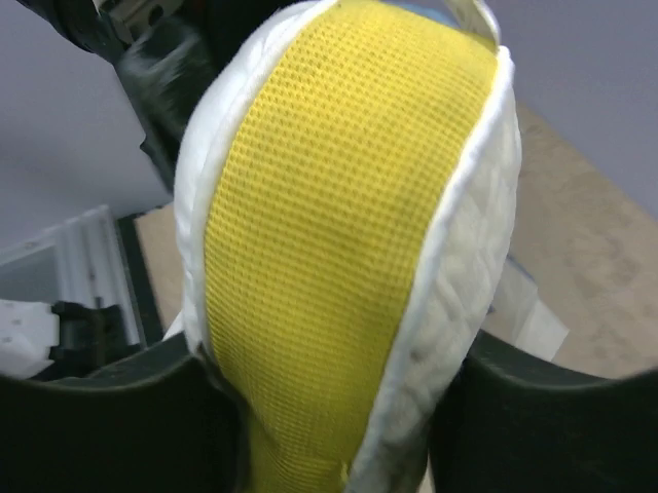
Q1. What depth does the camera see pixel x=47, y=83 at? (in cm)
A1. 48.0 centimetres.

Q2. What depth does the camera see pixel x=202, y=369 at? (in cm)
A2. 8.3 centimetres.

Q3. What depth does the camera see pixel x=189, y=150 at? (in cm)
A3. 7.4 centimetres.

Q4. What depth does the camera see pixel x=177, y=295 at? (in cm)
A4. 58.0 centimetres.

